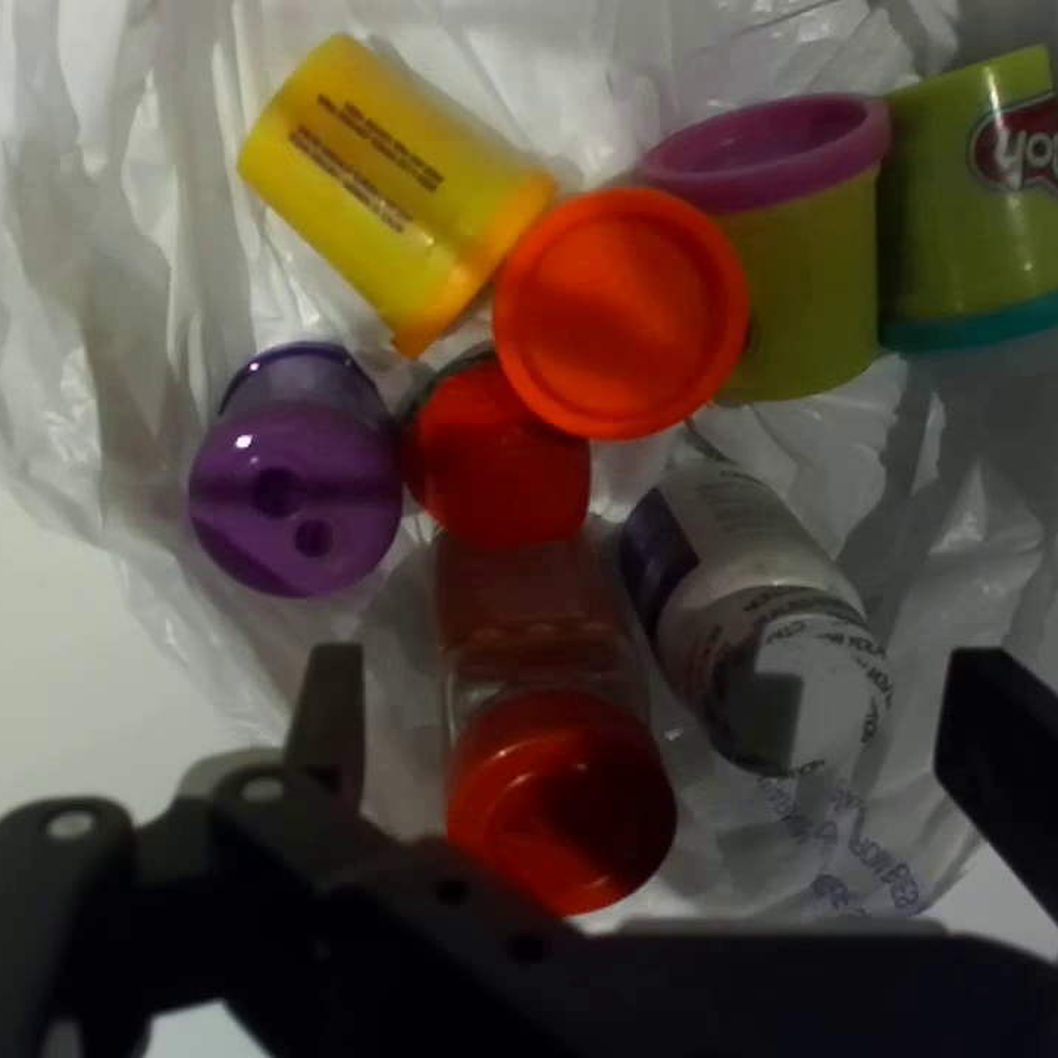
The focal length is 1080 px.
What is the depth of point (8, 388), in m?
0.20
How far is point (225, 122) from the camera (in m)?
0.24
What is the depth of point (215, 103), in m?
0.24
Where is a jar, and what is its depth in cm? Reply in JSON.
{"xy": [554, 763], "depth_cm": 19.4}
